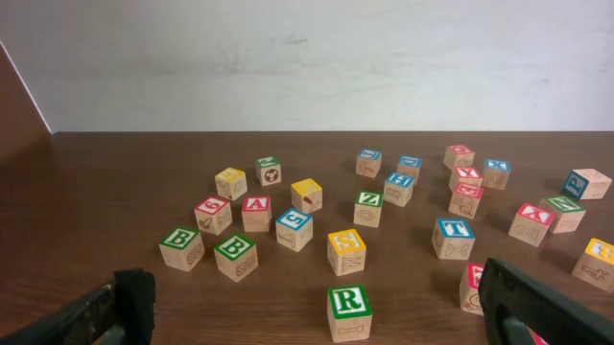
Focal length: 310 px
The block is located 0.27 metres from the end effector's fingertips.
